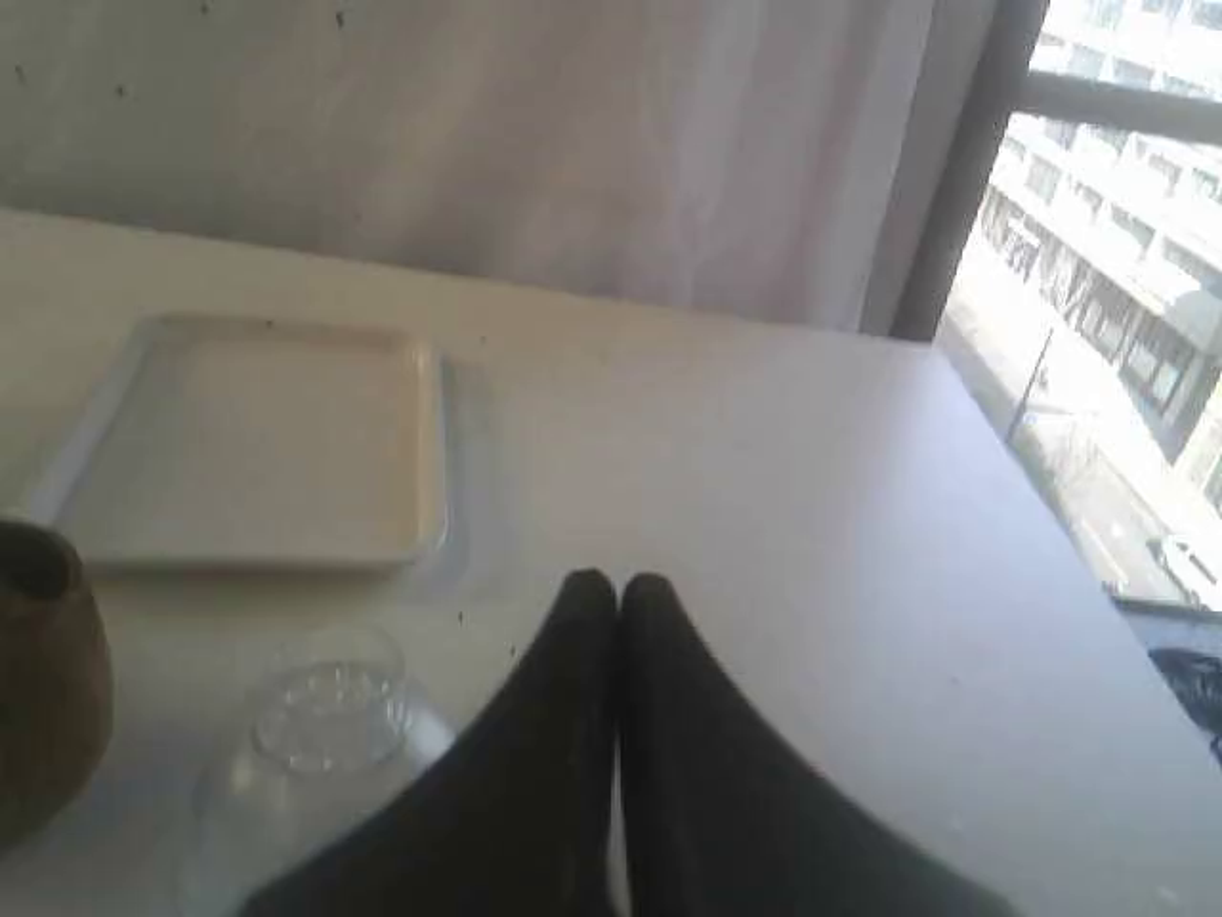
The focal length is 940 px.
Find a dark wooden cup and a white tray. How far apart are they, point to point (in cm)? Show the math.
Dark wooden cup: pixel (41, 667), depth ≈ 26.9 cm
White tray: pixel (260, 440), depth ≈ 50.2 cm
Difference across the image ≈ 6.3 cm
Depth difference = 50.2 − 26.9 = 23.3 cm
Distance = √(difference across the image² + depth difference²) = √(6.3² + 23.3²) = 24.1 cm
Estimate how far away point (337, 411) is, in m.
0.539
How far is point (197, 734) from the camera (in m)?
0.330
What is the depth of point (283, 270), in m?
0.730
